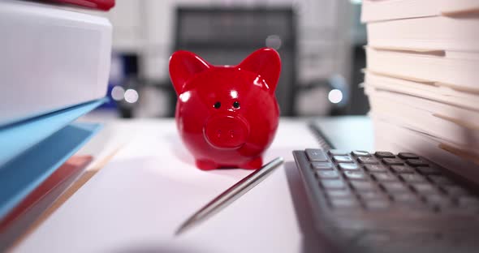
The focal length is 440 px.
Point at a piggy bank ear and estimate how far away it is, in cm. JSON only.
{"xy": [264, 66], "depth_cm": 34.8}
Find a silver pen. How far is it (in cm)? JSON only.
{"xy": [230, 195], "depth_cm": 29.9}
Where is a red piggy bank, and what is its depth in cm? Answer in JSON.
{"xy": [226, 108], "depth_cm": 32.2}
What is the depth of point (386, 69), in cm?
38.6
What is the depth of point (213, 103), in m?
0.322
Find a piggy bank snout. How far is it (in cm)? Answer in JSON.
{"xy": [226, 131], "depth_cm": 32.3}
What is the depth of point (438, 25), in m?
0.308
